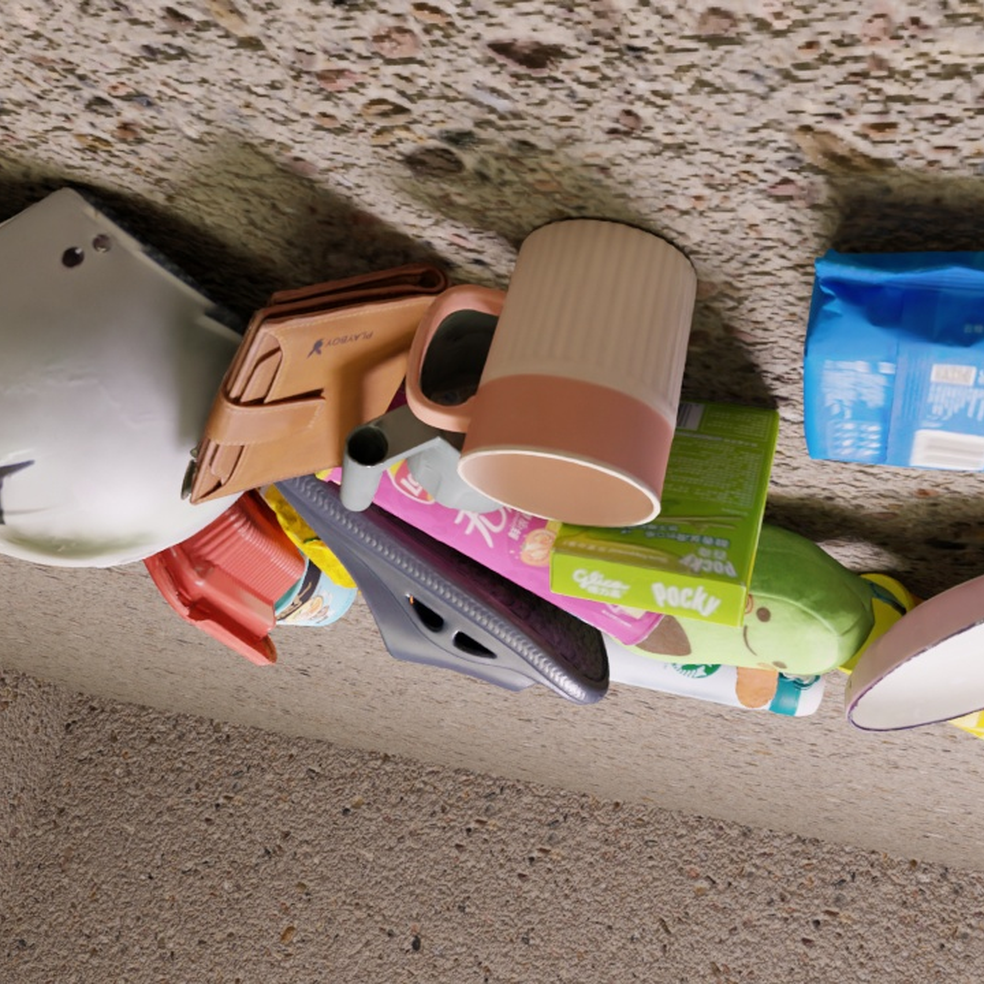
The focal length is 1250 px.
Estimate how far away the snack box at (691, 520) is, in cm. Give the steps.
Edge pixels: (684, 401), (646, 611)
Real size across the line of sight: about 10.1 cm
Size in the image = sqrt((684 - 646)^2 + (611 - 401)^2) = 213 px
Depth = focal length * real size / size in the image = 1250 * 10.1 / 213 = 59.3 cm
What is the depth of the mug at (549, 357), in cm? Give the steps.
Edge pixels: (560, 220), (560, 521)
Real size across the line of sight: about 12.7 cm
Size in the image = 521 - 220 = 301 px
Depth = focal length * real size / size in the image = 1250 * 12.7 / 301 = 52.7 cm
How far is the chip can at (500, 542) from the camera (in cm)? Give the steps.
Edge pixels: (386, 472), (659, 624)
Real size across the line of sight: about 18.0 cm
Size in the image = sqrt((659 - 386)^2 + (624 - 472)^2) = 312 px
Depth = focal length * real size / size in the image = 1250 * 18.0 / 312 = 72.1 cm
